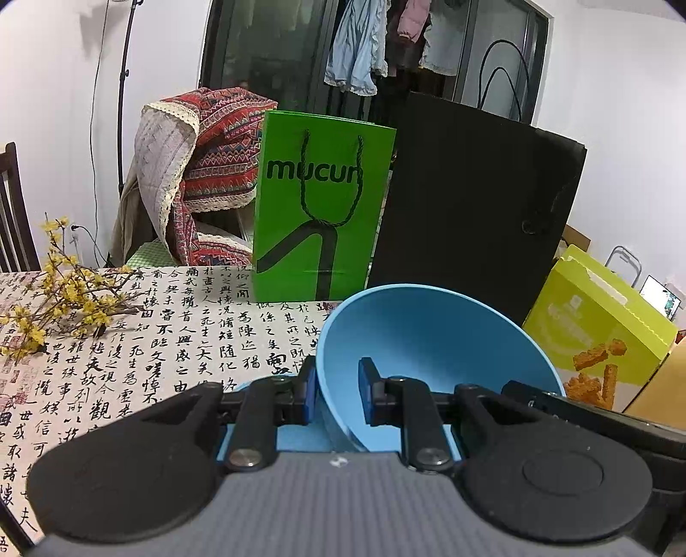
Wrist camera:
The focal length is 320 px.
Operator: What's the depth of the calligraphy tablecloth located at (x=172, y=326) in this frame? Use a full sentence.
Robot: The camera is separated from the calligraphy tablecloth located at (x=172, y=326) by 39.8 centimeters.
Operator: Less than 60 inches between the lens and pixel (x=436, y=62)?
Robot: no
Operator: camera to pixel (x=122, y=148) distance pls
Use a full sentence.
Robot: Pixel (x=122, y=148) has a depth from the camera of 122.6 centimeters.
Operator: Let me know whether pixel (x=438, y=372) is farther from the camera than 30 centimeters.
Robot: no
